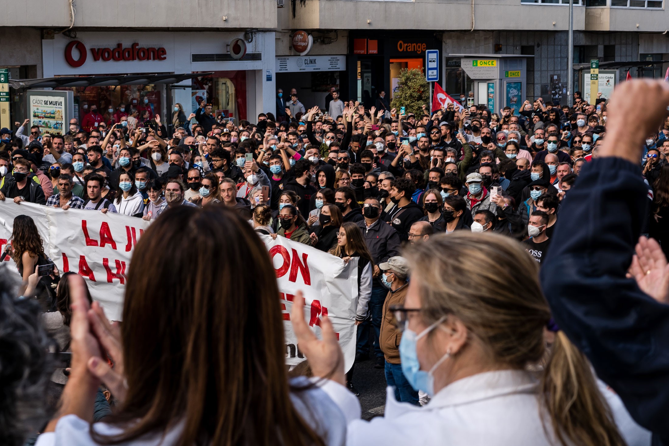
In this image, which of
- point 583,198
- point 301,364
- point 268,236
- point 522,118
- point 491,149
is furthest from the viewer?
point 522,118

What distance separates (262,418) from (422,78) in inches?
1129

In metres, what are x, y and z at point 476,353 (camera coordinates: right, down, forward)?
(0.30, 0.28, 2.21)

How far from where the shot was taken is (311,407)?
2.11 meters

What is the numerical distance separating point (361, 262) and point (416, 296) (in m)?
6.88

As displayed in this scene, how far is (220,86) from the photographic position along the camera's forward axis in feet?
110

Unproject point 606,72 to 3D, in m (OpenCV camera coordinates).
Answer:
(10.54, -5.84, 40.45)

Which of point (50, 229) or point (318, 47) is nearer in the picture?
point (50, 229)

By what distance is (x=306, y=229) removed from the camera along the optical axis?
10200 millimetres

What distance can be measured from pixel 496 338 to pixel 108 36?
29271 millimetres

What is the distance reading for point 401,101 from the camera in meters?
29.6

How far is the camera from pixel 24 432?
181 centimetres

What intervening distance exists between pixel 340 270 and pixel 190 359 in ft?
21.6

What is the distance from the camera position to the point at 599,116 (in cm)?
2558

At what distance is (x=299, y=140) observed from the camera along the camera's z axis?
19.9m

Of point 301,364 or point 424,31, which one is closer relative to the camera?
point 301,364

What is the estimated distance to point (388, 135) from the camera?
66.2ft

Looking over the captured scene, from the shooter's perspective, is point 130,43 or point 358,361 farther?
point 130,43

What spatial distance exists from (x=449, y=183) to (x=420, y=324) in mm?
9242

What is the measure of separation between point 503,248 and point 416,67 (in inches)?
1472

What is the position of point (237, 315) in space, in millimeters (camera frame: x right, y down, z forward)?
(-191, 182, 2027)

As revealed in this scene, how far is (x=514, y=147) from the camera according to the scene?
16.6 m

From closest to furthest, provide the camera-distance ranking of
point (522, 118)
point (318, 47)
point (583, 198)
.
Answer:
point (583, 198) → point (522, 118) → point (318, 47)
